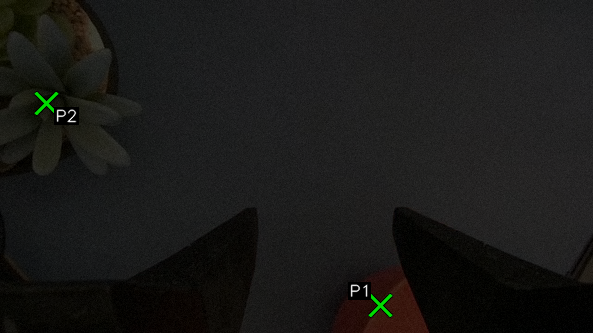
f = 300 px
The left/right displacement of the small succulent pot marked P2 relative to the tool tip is 112 millimeters to the left.
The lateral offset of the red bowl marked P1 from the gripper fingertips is 47 millimeters to the right.
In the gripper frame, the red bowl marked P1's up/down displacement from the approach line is 109 millimeters down.
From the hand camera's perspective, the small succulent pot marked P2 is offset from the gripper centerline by 40 millimeters up.
